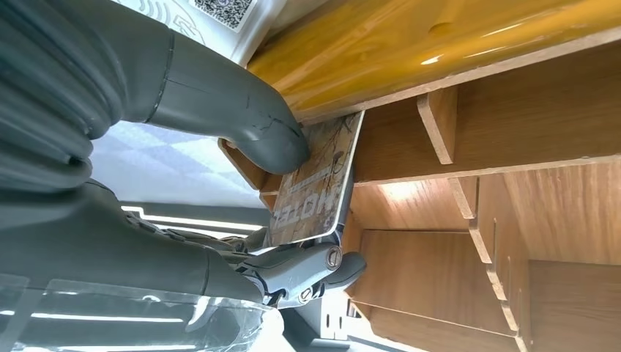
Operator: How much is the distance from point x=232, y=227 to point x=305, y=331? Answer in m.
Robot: 2.94
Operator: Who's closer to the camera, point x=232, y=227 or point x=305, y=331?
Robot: point x=305, y=331
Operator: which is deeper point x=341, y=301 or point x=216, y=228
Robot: point x=216, y=228
